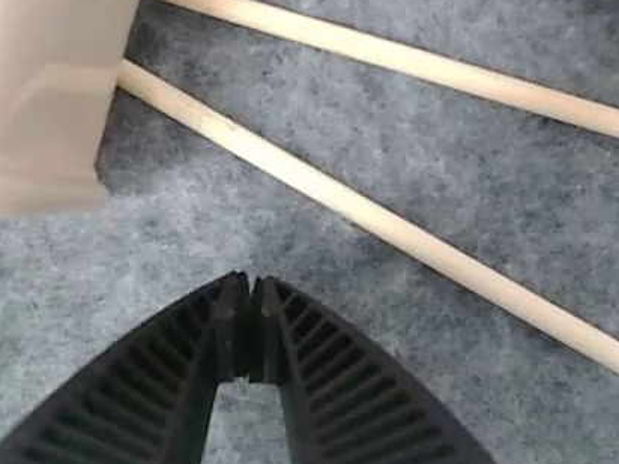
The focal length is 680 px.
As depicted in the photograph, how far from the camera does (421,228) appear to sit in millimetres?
138

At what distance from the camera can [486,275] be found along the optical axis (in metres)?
0.14

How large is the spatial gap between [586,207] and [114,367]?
0.312ft

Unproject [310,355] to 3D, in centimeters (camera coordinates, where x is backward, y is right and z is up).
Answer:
(-10.6, 0.0, -1.9)

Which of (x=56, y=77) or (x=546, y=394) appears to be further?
(x=546, y=394)

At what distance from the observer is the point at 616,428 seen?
137 mm

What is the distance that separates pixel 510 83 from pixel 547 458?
73 millimetres

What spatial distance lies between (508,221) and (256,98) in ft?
0.18

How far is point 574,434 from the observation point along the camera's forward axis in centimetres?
13.7

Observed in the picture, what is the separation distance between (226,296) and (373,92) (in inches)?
2.07

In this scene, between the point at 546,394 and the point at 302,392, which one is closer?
the point at 302,392

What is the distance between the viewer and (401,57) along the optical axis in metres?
0.14

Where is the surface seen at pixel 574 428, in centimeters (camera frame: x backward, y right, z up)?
(-13.7, 5.1, -3.7)

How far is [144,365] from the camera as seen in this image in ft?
0.33

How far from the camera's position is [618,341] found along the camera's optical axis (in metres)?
0.14

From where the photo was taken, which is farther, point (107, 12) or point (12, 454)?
point (107, 12)

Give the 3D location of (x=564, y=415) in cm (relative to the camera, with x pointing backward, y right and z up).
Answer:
(-13.7, 4.9, -3.5)

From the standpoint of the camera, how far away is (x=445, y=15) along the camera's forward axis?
0.460 feet

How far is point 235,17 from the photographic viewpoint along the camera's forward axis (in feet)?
0.45

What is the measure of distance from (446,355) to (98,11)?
9.0cm
